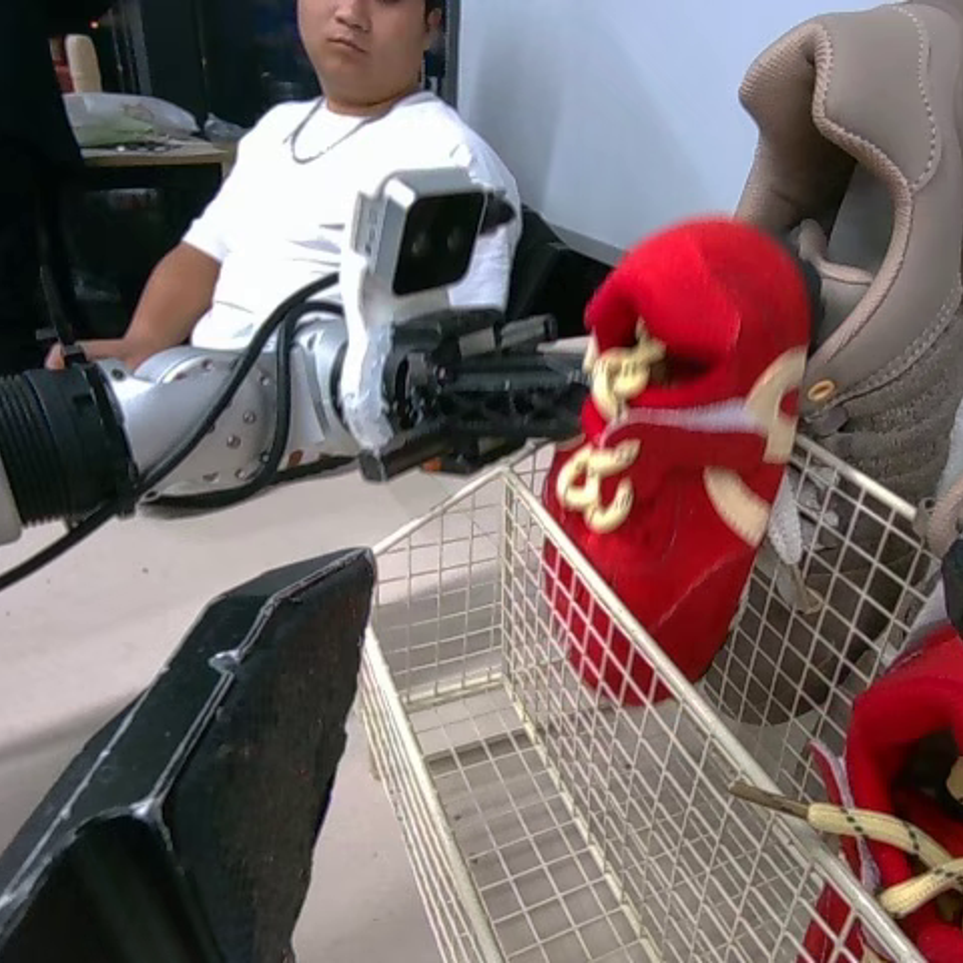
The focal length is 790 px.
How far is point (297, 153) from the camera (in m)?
0.96
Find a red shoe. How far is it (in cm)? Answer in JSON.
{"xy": [699, 322], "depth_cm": 19.5}
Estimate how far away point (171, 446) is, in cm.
29.3
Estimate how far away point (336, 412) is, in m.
0.32
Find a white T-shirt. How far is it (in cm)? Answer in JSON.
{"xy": [273, 221], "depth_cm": 95.9}
